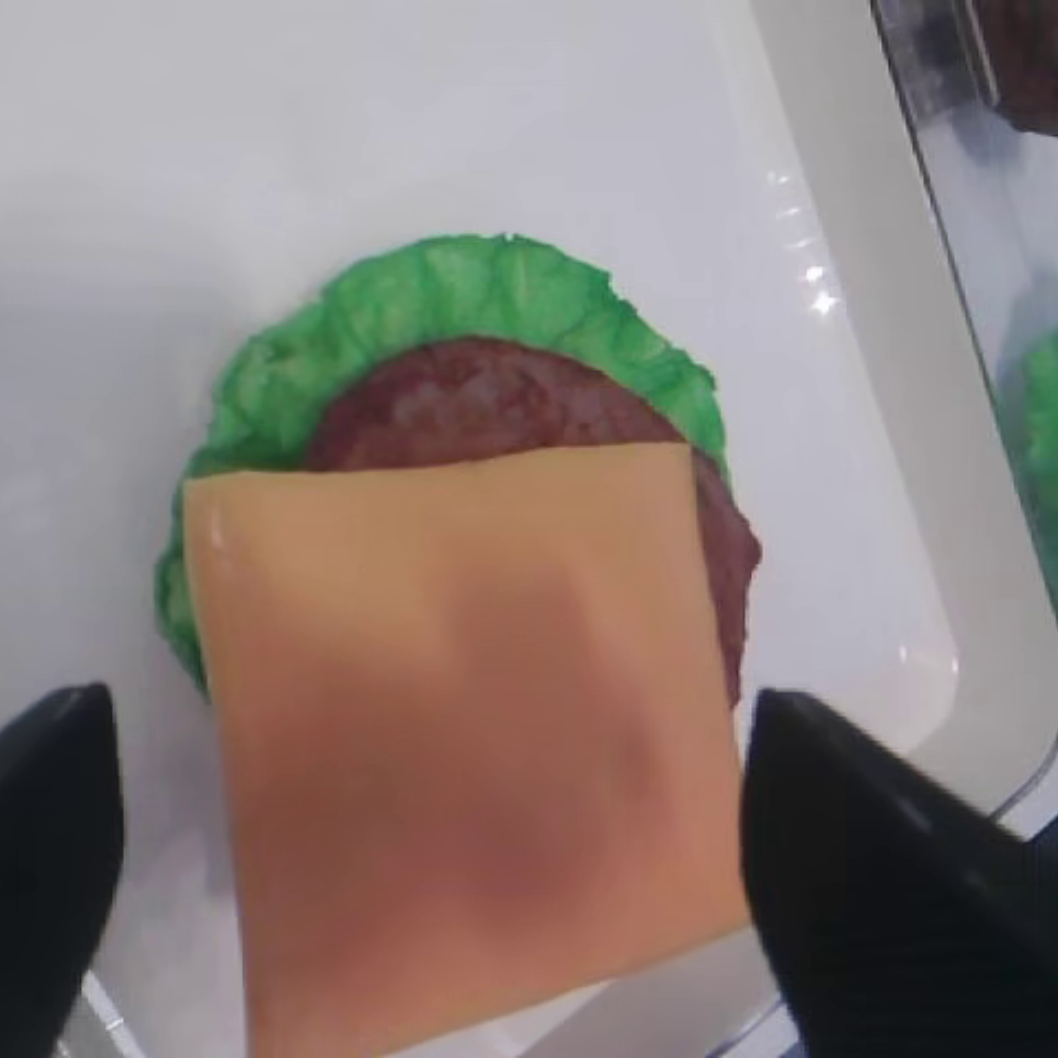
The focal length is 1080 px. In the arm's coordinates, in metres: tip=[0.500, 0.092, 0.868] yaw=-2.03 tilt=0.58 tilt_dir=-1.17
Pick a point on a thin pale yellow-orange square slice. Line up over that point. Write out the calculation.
Thin pale yellow-orange square slice: pixel (468, 730)
Spot straight below the gripper: (376, 706)
Error right in the image ≈ 0.013 m
Error up in the image ≈ -0.004 m
Image right, in the arm's axes = (cos(yaw), sin(yaw)) = (cos(-2.03), sin(-2.03)) = (-0.443, -0.896)
Image up, in the arm's axes = (-sin(yaw), cos(yaw)) = (0.896, -0.443)
Move = error right * image right + error up * image up = 0.013 * (-0.443, -0.896) + (-0.004) * (0.896, -0.443) = (-0.009, -0.010) m
Target = tip + move = (0.500, 0.092) + (-0.009, -0.010) = (0.491, 0.082) m
Distance to move = sqrt((-0.009)^2 + (-0.010)^2) = 0.013 m
Lined up already (within 0.02 m)? 0.013 < 0.02, so yes
